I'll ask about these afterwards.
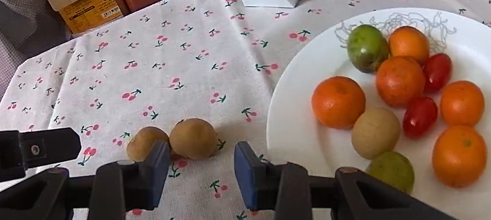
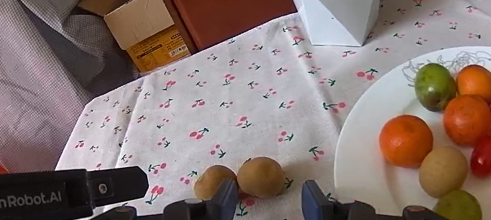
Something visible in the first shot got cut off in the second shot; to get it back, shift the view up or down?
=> down
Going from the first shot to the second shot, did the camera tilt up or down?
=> up
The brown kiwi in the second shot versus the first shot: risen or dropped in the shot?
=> dropped
